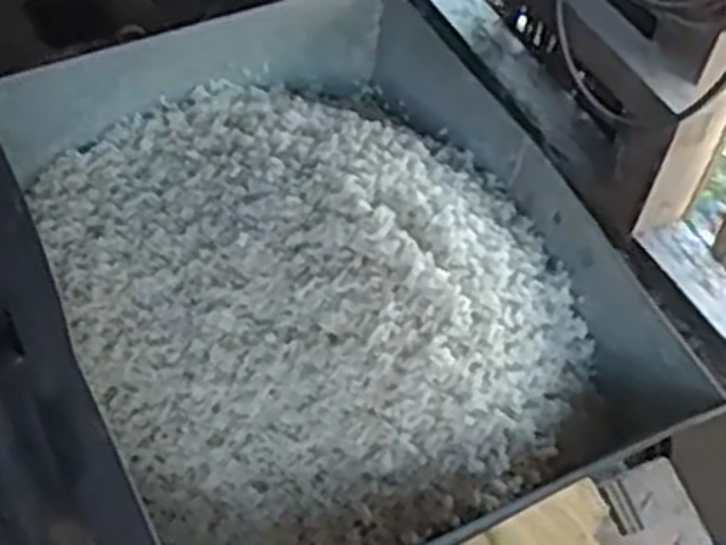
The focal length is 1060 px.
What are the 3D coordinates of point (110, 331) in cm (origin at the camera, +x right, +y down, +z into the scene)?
(-10.8, 2.5, 44.6)

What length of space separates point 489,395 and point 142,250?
0.16 meters

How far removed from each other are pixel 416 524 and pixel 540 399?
0.07 metres

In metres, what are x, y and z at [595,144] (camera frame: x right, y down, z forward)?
(0.318, -0.175, 1.480)

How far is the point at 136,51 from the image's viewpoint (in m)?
0.50

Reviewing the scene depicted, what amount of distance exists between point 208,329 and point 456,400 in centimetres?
10.7

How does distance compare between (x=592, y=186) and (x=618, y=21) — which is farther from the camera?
(x=592, y=186)

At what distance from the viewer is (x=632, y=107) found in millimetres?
1233

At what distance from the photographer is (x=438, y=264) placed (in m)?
0.43

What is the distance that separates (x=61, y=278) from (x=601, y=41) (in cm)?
93.7

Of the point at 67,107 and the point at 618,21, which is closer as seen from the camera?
the point at 67,107

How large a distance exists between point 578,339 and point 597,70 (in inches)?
34.19

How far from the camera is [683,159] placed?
4.290ft

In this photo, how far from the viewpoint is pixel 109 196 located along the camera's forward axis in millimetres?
481

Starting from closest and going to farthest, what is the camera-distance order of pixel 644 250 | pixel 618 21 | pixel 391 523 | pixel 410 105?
1. pixel 391 523
2. pixel 410 105
3. pixel 618 21
4. pixel 644 250

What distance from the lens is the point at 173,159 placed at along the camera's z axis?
0.49m

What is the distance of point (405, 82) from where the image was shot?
0.55m

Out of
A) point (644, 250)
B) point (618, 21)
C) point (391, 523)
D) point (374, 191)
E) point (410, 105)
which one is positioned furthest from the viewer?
point (644, 250)

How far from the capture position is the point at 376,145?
48.4 centimetres

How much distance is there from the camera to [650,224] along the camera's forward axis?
137.3cm

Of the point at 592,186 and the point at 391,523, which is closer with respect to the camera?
the point at 391,523

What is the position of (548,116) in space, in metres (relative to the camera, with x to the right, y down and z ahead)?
(0.258, -0.218, 1.506)

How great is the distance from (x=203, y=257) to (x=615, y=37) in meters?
0.89
